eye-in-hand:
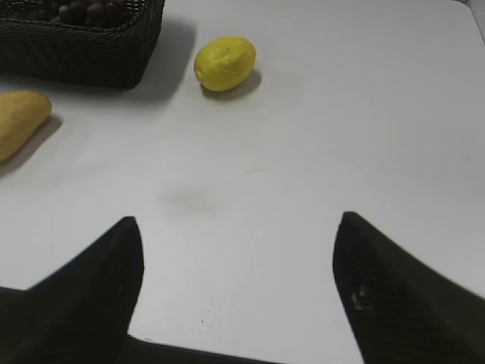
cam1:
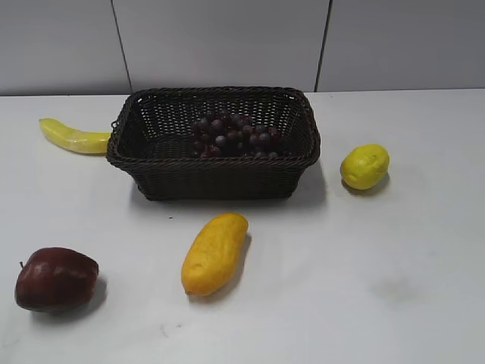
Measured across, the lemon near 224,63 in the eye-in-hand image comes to 7 cm.
